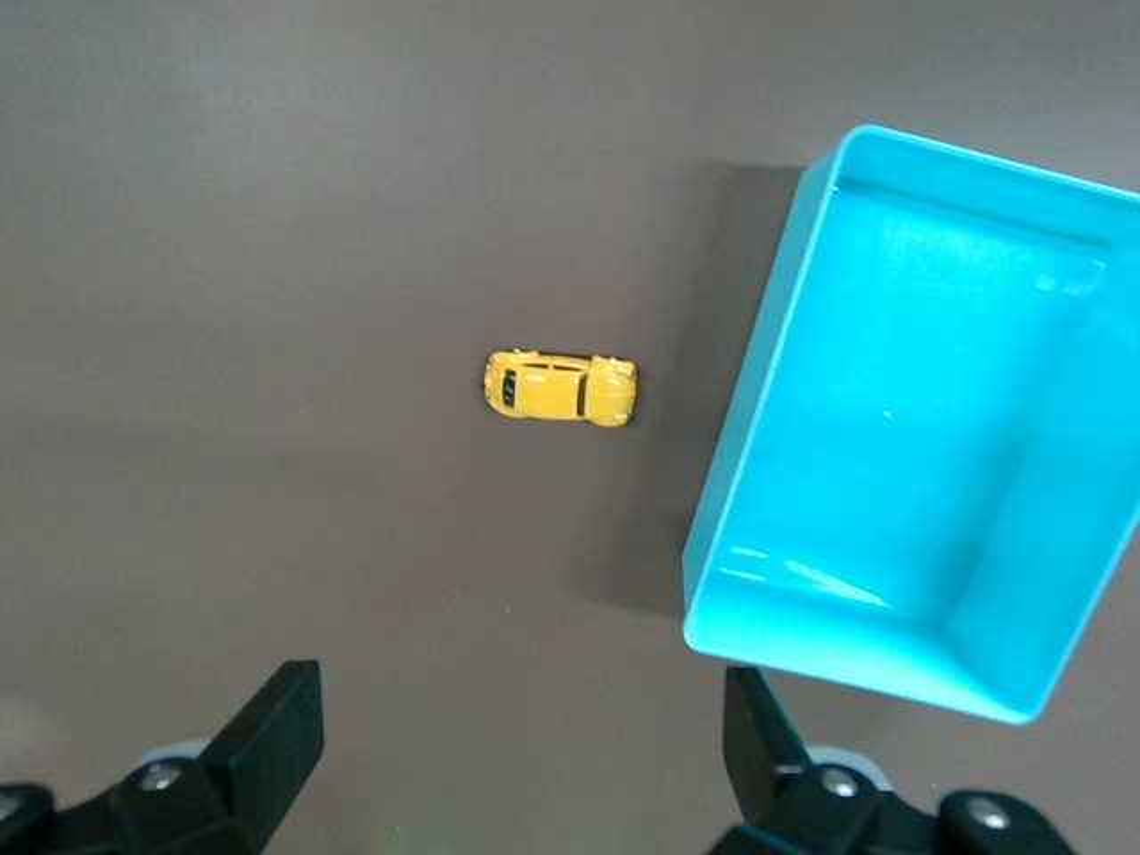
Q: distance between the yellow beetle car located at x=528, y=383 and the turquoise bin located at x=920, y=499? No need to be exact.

12 inches

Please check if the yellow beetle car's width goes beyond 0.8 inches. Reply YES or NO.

YES

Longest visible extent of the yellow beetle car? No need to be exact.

4 inches

